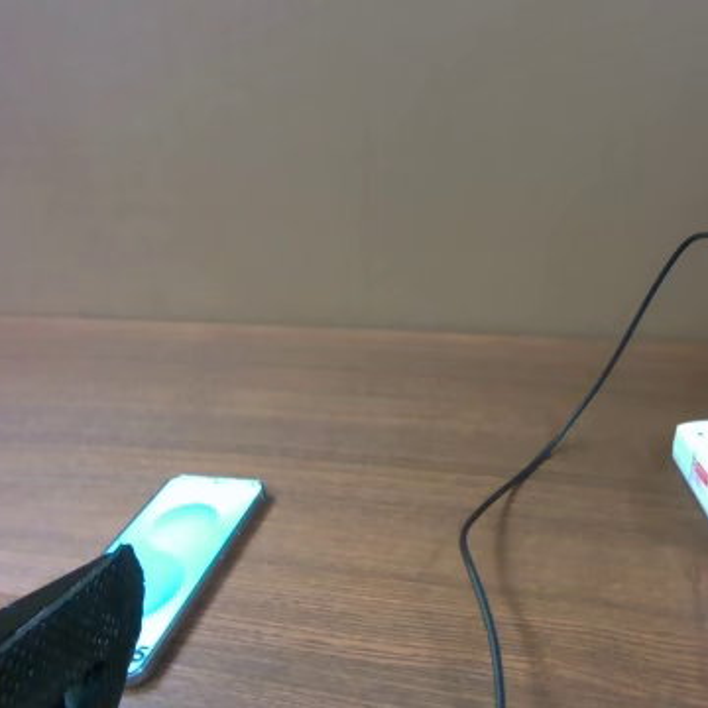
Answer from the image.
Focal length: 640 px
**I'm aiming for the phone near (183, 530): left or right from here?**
left

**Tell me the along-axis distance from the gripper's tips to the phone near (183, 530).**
22.3 cm

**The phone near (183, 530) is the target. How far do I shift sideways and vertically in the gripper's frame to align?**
15.8 cm left; 17.9 cm down

